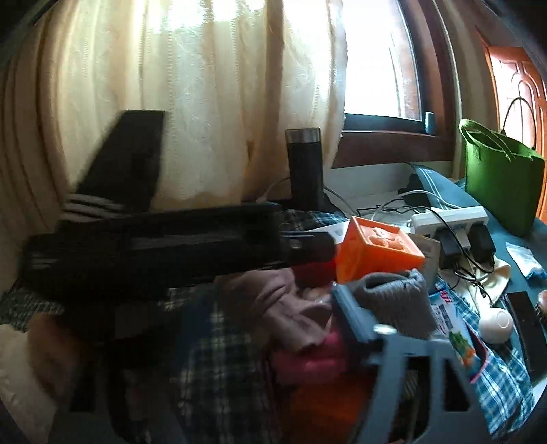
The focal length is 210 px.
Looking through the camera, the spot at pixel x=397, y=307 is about 9.7 cm away.
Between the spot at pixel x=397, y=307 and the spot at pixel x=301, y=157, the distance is 33.0 cm.
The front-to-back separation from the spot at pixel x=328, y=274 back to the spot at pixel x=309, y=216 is 19.3 cm.
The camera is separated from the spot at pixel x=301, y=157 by 37.1 cm.
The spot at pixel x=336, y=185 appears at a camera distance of 62.7 cm.
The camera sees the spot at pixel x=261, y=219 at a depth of 7.4 cm.
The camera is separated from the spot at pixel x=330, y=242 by 12.5 cm.
